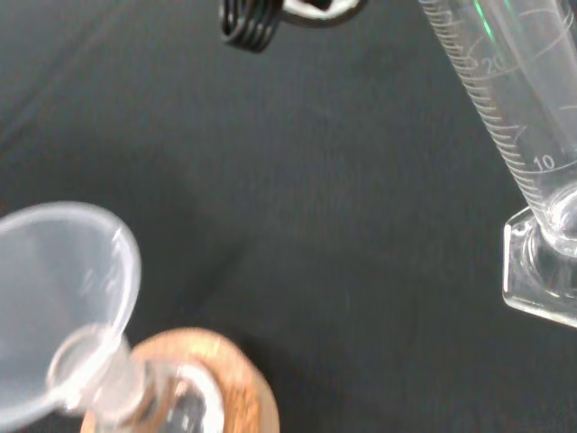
Work out how far the spot at pixel 479,239 is from the camera's viewpoint. Use cm.
=> 27.1 cm
What's the difference between how far the spot at pixel 386,235 is and how far the spot at pixel 526,397 is from the camera, in cm?
=> 6.0 cm
dist the spot at pixel 260,227 to the spot at pixel 302,135, in cm?
=> 7.0 cm
How far is the spot at pixel 260,227 from where the picture was taken, in cm?
=> 31.0 cm
The spot at pixel 386,235 to the spot at pixel 159,310, how far, in cm?
=> 12.7 cm
Compute the depth difference, the spot at pixel 302,135 minus the spot at pixel 159,310. Use cm.
=> 4.7 cm
Find the distance between the spot at pixel 46,76 and the camera. Use cm.
=> 45.3 cm
